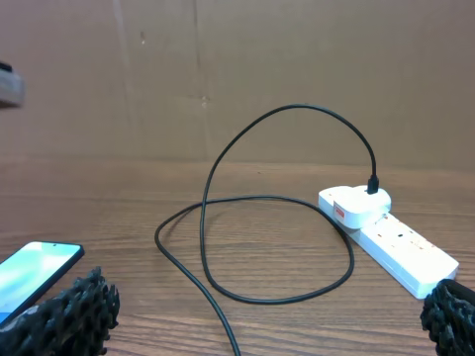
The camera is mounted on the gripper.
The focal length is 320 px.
From the camera's view, to catch the phone at (x=7, y=291) before it topples sideways into the white adapter at (x=412, y=258), put the support on its right or left side? Answer in JSON.
=> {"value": "right"}
Supposing the image were spun a quarter turn four times, would the white adapter at (x=412, y=258) lie to the right or left of the phone at (x=7, y=291)? Answer in JSON.
=> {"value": "right"}
